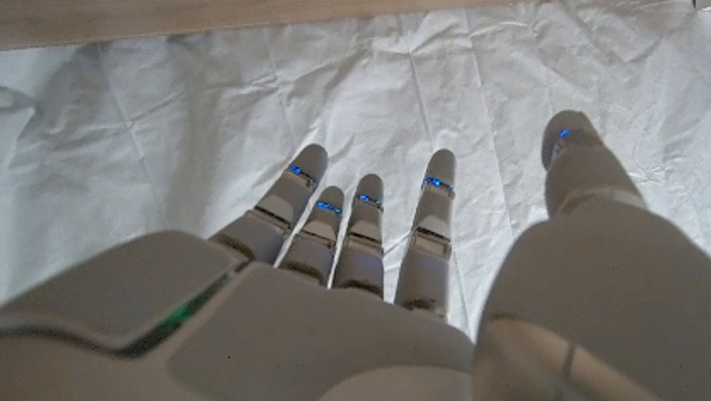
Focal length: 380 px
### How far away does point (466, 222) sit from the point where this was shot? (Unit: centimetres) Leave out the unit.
61

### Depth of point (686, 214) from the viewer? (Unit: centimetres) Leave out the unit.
65

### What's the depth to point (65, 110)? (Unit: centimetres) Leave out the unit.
56

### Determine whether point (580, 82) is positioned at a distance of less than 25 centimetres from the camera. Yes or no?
no

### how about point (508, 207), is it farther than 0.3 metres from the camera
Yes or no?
yes

